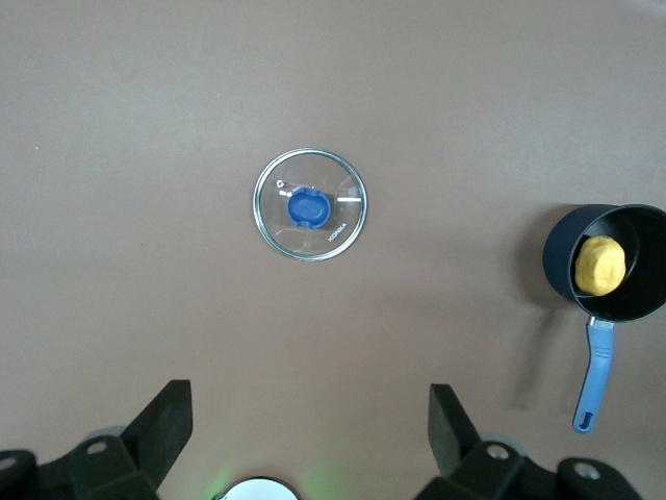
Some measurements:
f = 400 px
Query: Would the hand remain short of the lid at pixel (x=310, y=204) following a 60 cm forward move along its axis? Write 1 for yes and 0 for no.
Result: 0
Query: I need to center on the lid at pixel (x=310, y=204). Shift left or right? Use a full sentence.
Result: To reach the lid at pixel (x=310, y=204), the hand has to go left.
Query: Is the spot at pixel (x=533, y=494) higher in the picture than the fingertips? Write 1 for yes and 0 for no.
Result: 0.
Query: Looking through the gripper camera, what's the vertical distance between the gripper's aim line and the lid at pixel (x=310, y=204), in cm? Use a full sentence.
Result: Looking through the wrist camera, the vertical separation between the gripper's forward line and the lid at pixel (x=310, y=204) is 10 cm up.
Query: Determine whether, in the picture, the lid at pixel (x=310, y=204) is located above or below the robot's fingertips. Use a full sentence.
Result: The lid at pixel (x=310, y=204) appears above the robot's fingertips in the picture.
